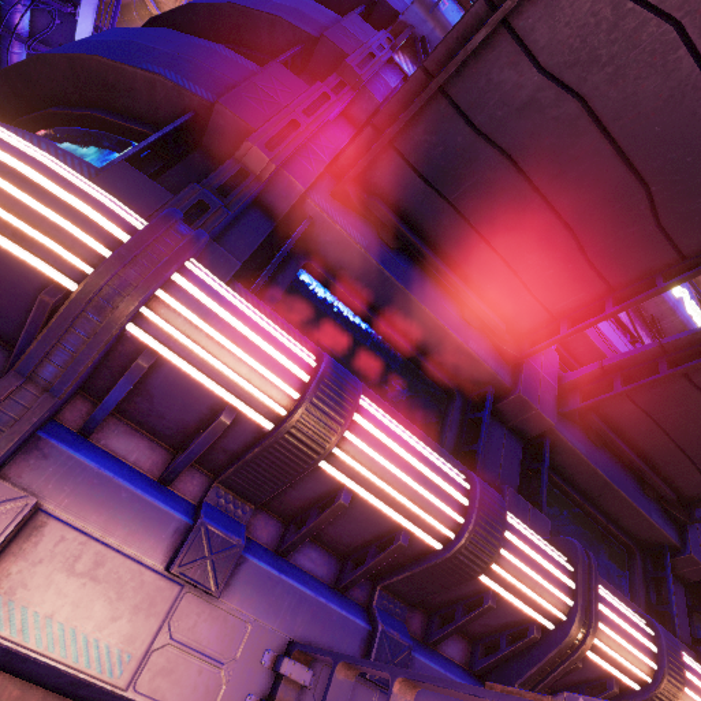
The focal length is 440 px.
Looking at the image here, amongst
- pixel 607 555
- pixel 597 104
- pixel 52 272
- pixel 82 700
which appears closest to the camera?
pixel 52 272

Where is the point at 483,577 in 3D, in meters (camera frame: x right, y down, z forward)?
(1.19, 2.02, 3.97)

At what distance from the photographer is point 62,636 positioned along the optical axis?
8.87 feet

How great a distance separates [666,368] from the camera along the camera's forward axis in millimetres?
6073

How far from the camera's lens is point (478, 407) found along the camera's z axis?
6780mm

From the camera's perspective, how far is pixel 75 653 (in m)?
2.71

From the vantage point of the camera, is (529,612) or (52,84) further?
(52,84)

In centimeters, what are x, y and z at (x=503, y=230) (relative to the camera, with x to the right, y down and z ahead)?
(202, -159, 566)

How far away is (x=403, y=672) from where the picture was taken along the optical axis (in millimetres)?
2476

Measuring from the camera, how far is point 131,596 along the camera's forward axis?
9.73 feet

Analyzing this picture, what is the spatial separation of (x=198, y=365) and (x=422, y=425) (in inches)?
152

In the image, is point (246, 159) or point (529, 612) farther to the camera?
point (246, 159)

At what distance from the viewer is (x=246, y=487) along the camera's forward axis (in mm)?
3567

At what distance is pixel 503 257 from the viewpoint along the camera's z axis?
234 inches

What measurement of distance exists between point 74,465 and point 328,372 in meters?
1.82

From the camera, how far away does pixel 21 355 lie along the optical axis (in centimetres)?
291

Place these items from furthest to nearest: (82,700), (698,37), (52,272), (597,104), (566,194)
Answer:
(566,194) → (597,104) → (698,37) → (82,700) → (52,272)

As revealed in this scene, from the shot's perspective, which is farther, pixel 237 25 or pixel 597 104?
pixel 237 25

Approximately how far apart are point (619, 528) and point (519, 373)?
3936mm

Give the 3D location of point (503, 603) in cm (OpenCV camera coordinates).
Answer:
(145, 238, 419)

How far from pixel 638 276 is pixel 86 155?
6.84 meters

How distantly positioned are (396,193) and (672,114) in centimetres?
302

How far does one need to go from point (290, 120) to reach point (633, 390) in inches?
237
